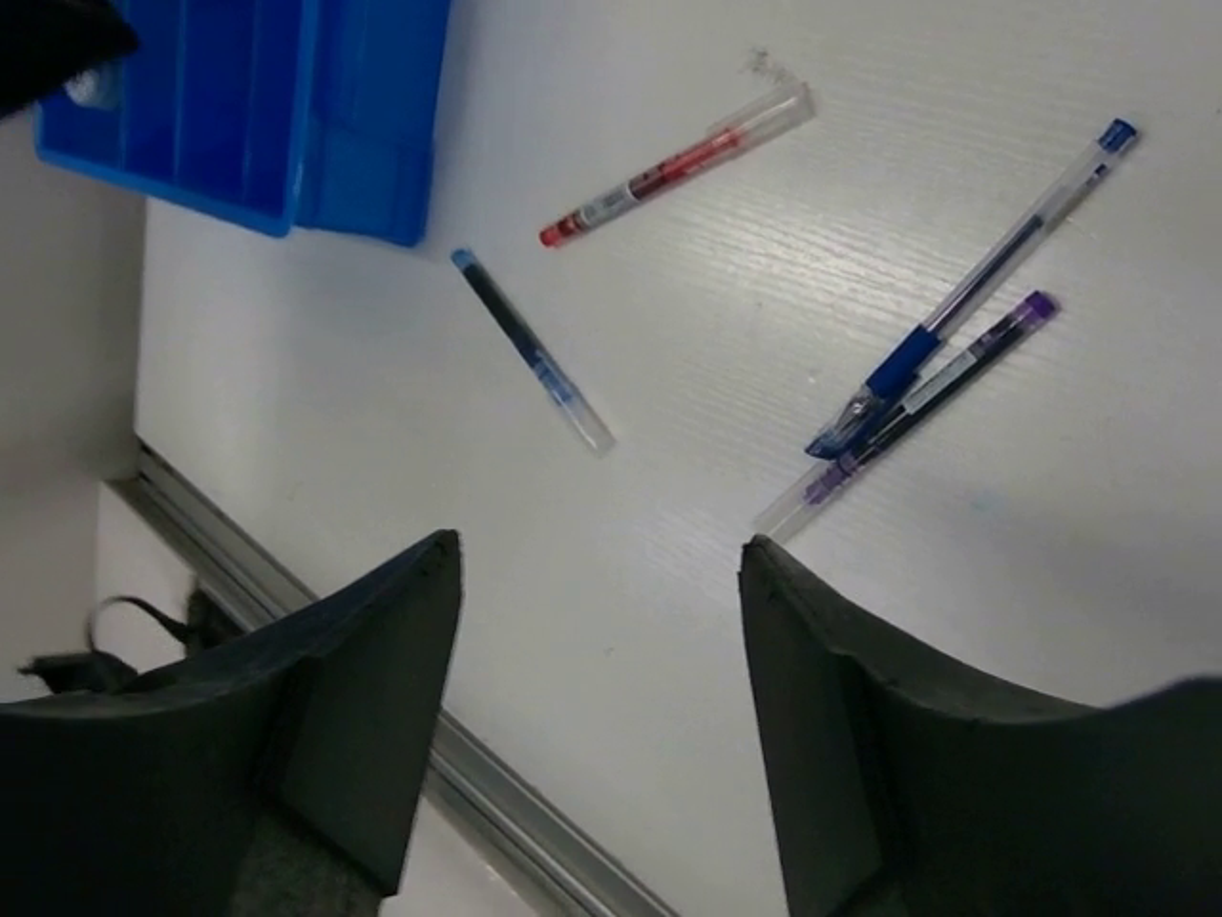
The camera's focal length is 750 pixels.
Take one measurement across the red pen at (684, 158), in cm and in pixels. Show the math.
Actual span ≈ 14.0 cm
Edges: (540, 232), (811, 94)
Span in pixels = √((811 - 540)² + (232 - 94)²) = 304 px
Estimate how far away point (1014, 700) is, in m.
0.069
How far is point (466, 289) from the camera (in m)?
0.414
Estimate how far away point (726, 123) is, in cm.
31.1
